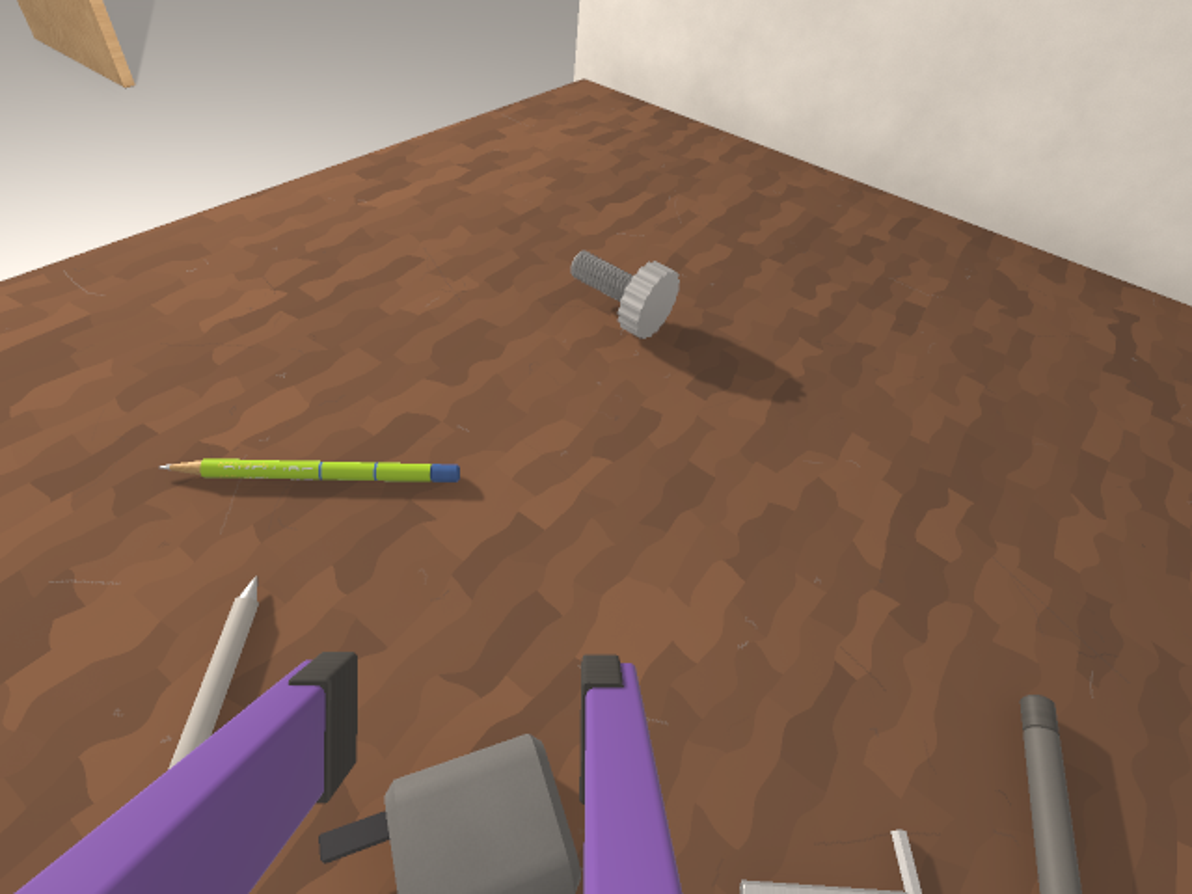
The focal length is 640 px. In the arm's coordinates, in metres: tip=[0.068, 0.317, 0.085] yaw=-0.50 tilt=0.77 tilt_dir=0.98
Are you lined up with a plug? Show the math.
Plug: pixel (472, 826)
Going straight down, the gripper lands at: (476, 774)
Gap right in the image ≈ 0.001 m
Gap up in the image ≈ -0.012 m
Image right, in the arm's axes = (cos(yaw), sin(yaw)) = (cos(-0.50), sin(-0.50)) = (0.878, -0.479)
Image up, in the arm's axes = (-sin(yaw), cos(yaw)) = (0.479, 0.878)
Move = gap right * image right + gap up * image up = 0.001 * (0.878, -0.479) + (-0.012) * (0.479, 0.878) = (-0.005, -0.011) m
Target = tip + move = (0.068, 0.317) + (-0.005, -0.011) = (0.063, 0.306) m
Length of the move = sqrt((-0.005)^2 + (-0.011)^2) = 0.012 m
Lined up (within 0.02 m)? 0.012 < 0.02, so yes
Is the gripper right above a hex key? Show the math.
Hex key: pixel (814, 889)
Going straight down, the gripper lands at: (476, 774)
Gap right in the image ≈ 0.095 m
Gap up in the image ≈ -0.022 m
Image right, in the arm's axes = (cos(yaw), sin(yaw)) = (cos(-0.50), sin(-0.50)) = (0.878, -0.479)
Image up, in the arm's axes = (-sin(yaw), cos(yaw)) = (0.479, 0.878)
Move = gap right * image right + gap up * image up = 0.095 * (0.878, -0.479) + (-0.022) * (0.479, 0.878) = (0.073, -0.065) m
Target = tip + move = (0.068, 0.317) + (0.073, -0.065) = (0.141, 0.252) m
Length of the move = sqrt(0.073^2 + (-0.065)^2) = 0.098 m
Lined up (within 0.02 m)? 0.098 >= 0.02, so no
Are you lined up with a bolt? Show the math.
Bolt: pixel (636, 293)
Going straight down, the gripper lands at: (476, 774)
Gap right in the image ≈ 0.052 m
Gap up in the image ≈ 0.220 m
Image right, in the arm's axes = (cos(yaw), sin(yaw)) = (cos(-0.50), sin(-0.50)) = (0.878, -0.479)
Image up, in the arm's axes = (-sin(yaw), cos(yaw)) = (0.479, 0.878)
Move = gap right * image right + gap up * image up = 0.052 * (0.878, -0.479) + 0.220 * (0.479, 0.878) = (0.151, 0.168) m
Target = tip + move = (0.068, 0.317) + (0.151, 0.168) = (0.219, 0.485) m
Length of the move = sqrt(0.151^2 + 0.168^2) = 0.226 m
Lined up (within 0.02 m)? 0.226 >= 0.02, so no
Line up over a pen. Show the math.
Pen: pixel (218, 673)
Going straight down, the gripper lands at: (476, 774)
Gap right in the image ≈ -0.083 m
Gap up in the image ≈ 0.030 m
Image right, in the arm's axes = (cos(yaw), sin(yaw)) = (cos(-0.50), sin(-0.50)) = (0.878, -0.479)
Image up, in the arm's axes = (-sin(yaw), cos(yaw)) = (0.479, 0.878)
Move = gap right * image right + gap up * image up = -0.083 * (0.878, -0.479) + 0.030 * (0.479, 0.878) = (-0.059, 0.066) m
Target = tip + move = (0.068, 0.317) + (-0.059, 0.066) = (0.009, 0.383) m
Length of the move = sqrt((-0.059)^2 + 0.066^2) = 0.089 m
Lined up before the move (within 0.02 m)? 0.089 >= 0.02, so no
